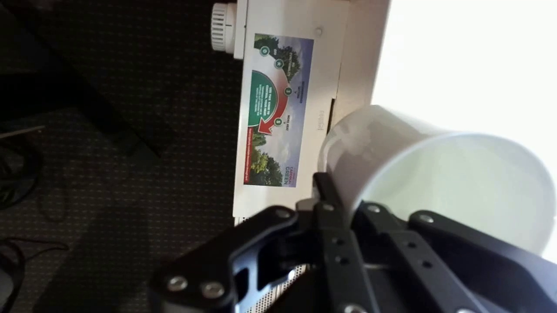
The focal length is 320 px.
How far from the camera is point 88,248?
110.5 cm

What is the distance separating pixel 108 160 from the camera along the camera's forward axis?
1021 mm

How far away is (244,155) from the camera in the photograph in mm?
438

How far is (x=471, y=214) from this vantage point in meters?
0.181

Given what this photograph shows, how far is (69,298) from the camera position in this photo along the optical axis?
3.797 ft

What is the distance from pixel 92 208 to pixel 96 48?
20.17 inches

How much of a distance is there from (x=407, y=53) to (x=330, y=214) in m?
0.188

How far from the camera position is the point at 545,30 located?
0.259 m

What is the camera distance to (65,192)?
1.039 meters

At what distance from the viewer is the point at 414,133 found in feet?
0.444

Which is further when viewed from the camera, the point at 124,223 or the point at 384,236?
the point at 124,223

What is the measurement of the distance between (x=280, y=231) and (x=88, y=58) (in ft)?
3.429

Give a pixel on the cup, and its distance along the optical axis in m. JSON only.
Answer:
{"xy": [466, 182], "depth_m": 0.181}

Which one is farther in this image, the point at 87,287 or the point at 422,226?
the point at 87,287

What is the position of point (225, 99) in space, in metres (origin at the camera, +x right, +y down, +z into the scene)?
(-0.170, -0.186, 1.008)

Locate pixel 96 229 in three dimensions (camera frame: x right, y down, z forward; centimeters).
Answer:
(-61.9, 24.4, 108.6)

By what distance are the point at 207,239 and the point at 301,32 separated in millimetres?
926
